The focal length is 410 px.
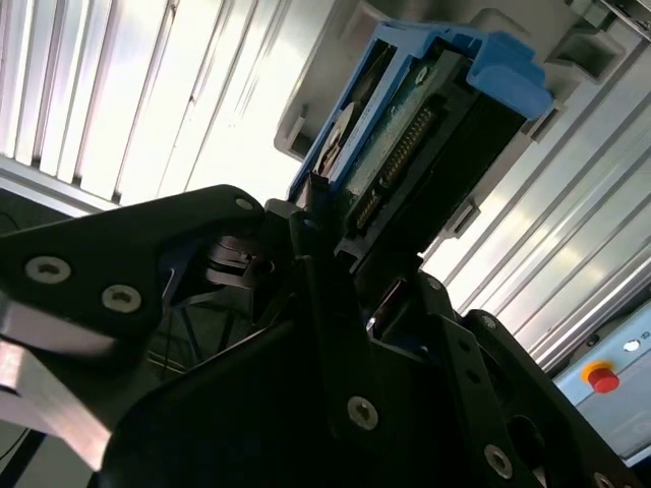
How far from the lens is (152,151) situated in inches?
15.19

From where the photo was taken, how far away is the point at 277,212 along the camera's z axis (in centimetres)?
12.1

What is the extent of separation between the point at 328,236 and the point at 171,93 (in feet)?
1.001

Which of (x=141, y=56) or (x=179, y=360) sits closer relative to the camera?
(x=141, y=56)

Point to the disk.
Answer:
(407, 142)

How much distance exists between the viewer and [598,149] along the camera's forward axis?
0.380m

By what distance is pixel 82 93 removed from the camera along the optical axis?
1.176 feet

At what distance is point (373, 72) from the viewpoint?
19.3 cm

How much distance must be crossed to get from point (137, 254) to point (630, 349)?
0.551 m

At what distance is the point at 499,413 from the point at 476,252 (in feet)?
1.255

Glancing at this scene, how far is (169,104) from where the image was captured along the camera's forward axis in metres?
0.363

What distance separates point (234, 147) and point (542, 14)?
284 millimetres

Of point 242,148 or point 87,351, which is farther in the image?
point 242,148

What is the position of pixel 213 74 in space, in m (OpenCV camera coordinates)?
(-0.096, -0.146, 0.350)

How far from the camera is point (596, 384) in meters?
0.456

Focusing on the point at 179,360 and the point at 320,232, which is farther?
the point at 179,360

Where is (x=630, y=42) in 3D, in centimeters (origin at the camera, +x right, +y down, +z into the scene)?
(25.6, -16.7, 33.3)

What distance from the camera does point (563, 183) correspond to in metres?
0.397
